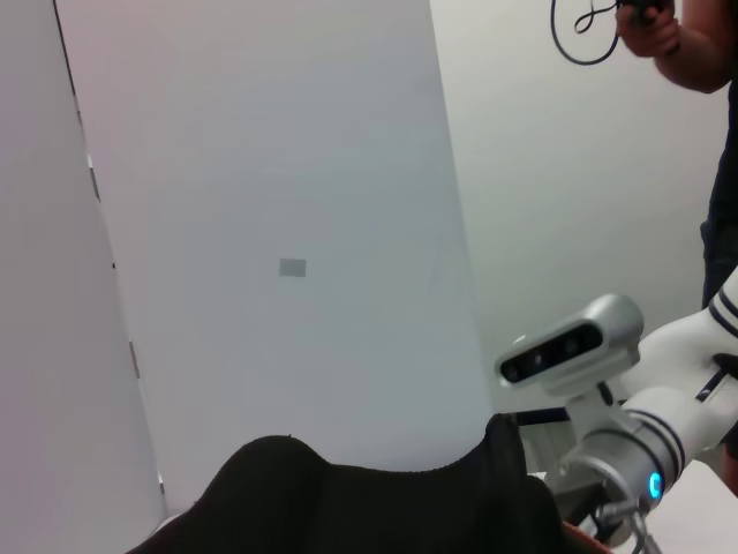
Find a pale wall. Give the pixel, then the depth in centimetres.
[265, 231], 81.5 centimeters
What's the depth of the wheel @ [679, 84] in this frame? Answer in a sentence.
The camera can't see the wheel from here.
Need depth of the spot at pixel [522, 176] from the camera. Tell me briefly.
Somewhere near 186.7 centimeters.
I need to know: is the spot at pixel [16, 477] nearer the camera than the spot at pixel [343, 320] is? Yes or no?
Yes
